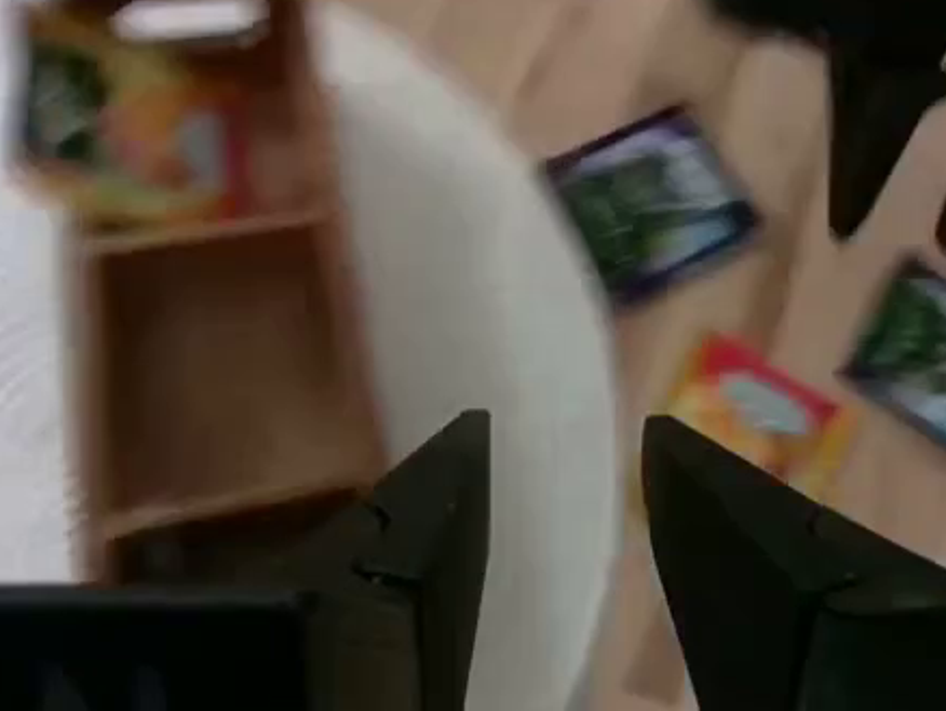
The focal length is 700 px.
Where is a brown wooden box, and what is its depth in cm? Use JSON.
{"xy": [225, 426], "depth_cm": 22.6}
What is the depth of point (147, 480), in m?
0.20
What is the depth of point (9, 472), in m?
0.22
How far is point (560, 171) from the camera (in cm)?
28.2
